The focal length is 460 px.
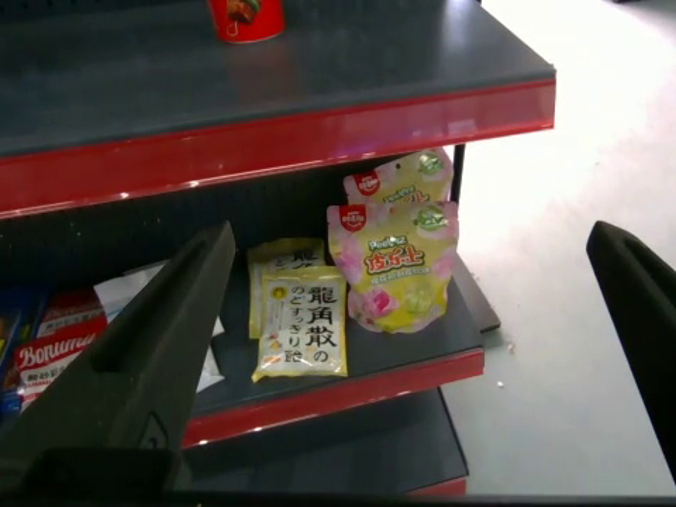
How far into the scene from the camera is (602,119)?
2.01 meters

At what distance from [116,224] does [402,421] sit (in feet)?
2.28

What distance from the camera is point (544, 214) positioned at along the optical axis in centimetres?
166.2

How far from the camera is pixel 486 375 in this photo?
1252 mm

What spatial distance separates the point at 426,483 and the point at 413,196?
0.63 meters

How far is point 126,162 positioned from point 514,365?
1196 mm

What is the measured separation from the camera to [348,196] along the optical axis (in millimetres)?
643

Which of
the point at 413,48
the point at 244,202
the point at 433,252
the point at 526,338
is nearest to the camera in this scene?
the point at 413,48

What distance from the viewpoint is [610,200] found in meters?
1.69

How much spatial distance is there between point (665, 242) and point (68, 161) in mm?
1793

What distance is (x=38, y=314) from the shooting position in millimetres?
769

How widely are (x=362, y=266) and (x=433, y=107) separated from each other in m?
0.31

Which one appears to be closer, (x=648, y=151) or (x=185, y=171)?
(x=185, y=171)

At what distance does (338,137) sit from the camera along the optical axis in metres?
0.34

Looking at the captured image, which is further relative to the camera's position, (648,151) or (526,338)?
(648,151)

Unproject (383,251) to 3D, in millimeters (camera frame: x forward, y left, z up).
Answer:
(619, -63, 3)

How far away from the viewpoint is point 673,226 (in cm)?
158.9

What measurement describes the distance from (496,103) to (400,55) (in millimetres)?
94

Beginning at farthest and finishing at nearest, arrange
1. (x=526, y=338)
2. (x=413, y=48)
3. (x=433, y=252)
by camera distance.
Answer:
(x=526, y=338), (x=433, y=252), (x=413, y=48)

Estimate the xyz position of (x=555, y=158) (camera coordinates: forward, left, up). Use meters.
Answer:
(1.862, -0.903, 0.394)

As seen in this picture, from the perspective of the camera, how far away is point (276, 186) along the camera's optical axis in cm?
77.7

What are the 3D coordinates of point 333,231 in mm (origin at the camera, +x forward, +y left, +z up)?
(620, 4, 29)

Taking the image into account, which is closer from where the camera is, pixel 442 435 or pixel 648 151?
pixel 442 435
